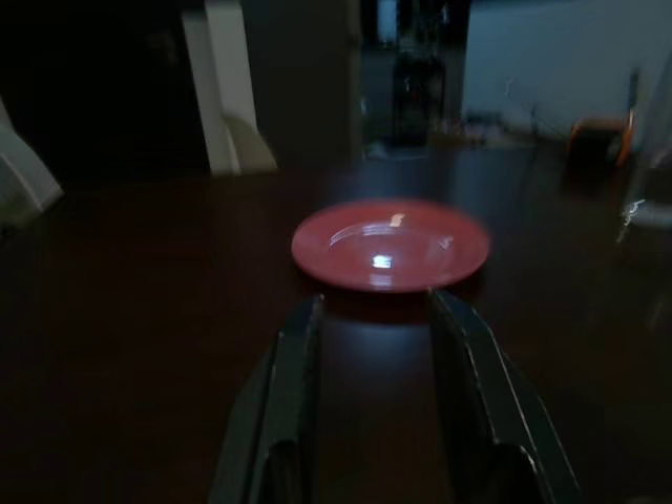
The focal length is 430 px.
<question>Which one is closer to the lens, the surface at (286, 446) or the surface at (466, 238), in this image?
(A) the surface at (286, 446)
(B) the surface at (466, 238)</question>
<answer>(A) the surface at (286, 446)</answer>
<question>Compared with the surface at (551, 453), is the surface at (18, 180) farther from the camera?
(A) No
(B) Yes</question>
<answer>(B) Yes</answer>
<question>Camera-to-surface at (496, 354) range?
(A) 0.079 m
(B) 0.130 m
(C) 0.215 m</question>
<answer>(A) 0.079 m</answer>
